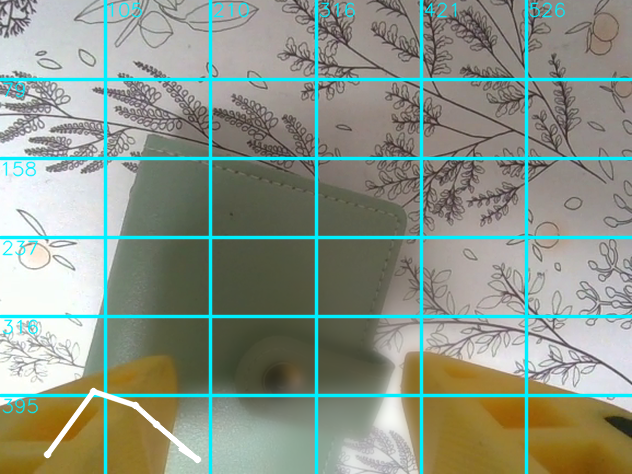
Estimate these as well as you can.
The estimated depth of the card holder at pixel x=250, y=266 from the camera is 3.7 in.
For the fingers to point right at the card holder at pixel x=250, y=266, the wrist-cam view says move up.
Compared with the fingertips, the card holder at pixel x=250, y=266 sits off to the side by 0.3 in left.
